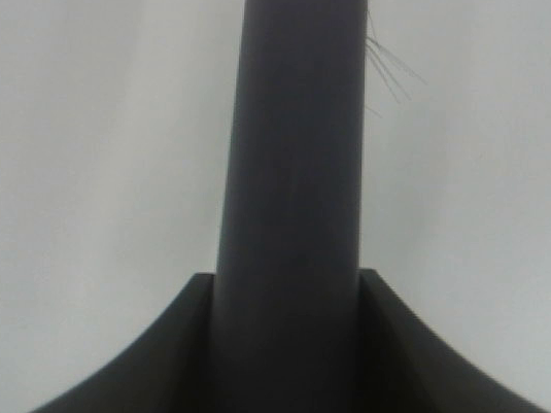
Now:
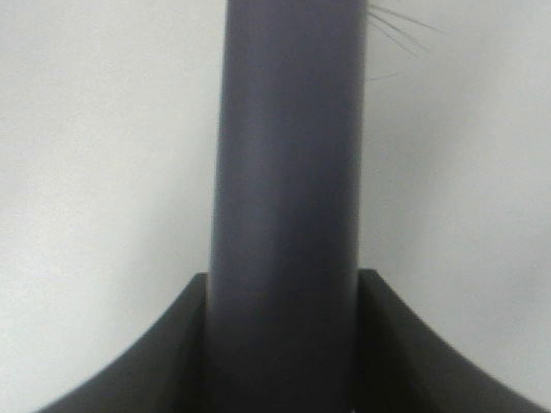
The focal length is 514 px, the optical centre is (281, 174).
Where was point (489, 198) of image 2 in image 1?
out of view
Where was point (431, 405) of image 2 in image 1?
on the gripper
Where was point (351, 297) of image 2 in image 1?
on the gripper
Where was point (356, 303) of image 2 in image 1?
on the gripper
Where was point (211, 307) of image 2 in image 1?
on the gripper
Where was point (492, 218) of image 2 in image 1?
out of view
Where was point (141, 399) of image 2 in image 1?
on the gripper
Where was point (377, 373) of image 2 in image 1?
on the gripper
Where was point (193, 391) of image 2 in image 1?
on the gripper
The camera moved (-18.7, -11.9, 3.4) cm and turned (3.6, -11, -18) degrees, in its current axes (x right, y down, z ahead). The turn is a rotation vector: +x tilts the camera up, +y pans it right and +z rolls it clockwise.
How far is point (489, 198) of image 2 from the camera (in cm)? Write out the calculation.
Same point in image 1: out of view, so can't triangulate
Estimated depth ~ 20.5 cm
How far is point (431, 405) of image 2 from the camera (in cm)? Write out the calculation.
Same point in image 1: it moves with the camera, so can't triangulate
Estimated depth ~ 6.8 cm
